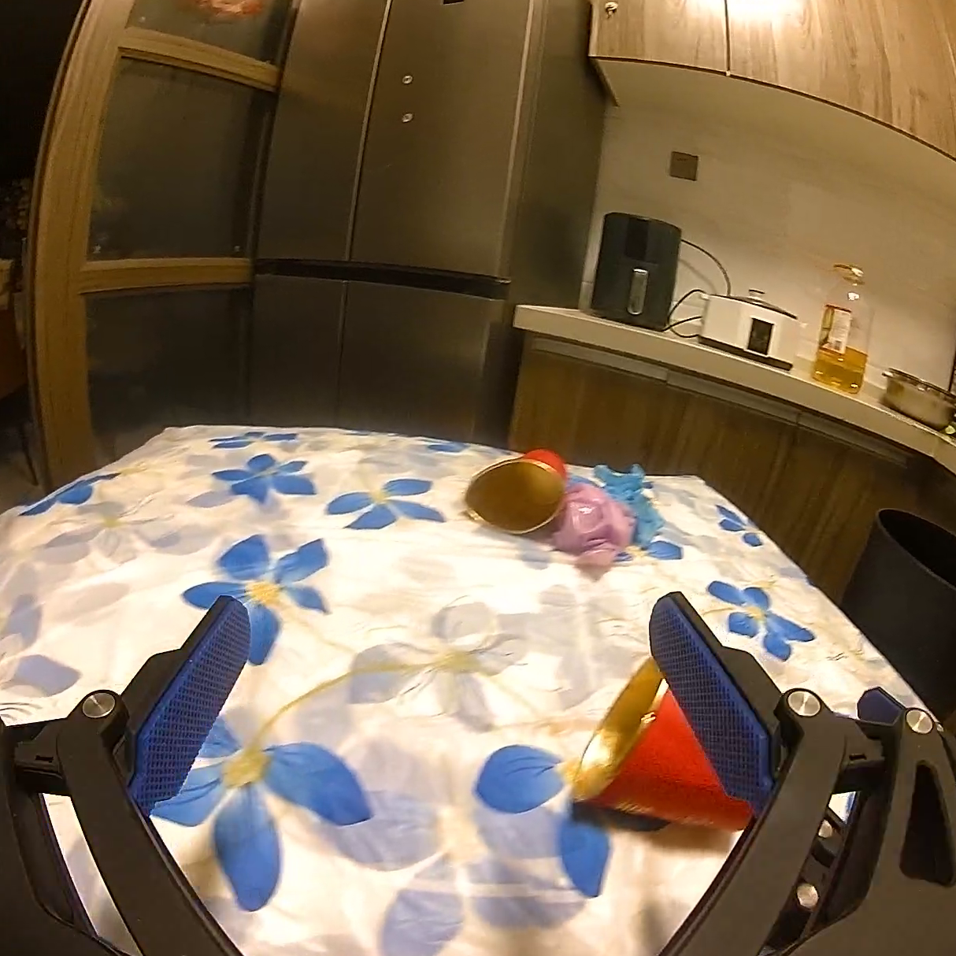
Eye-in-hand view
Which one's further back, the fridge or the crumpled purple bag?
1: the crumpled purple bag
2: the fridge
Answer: 2: the fridge
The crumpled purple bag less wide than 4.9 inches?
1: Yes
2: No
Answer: 1: Yes
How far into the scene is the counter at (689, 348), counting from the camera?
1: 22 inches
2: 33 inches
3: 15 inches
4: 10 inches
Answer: 2: 33 inches
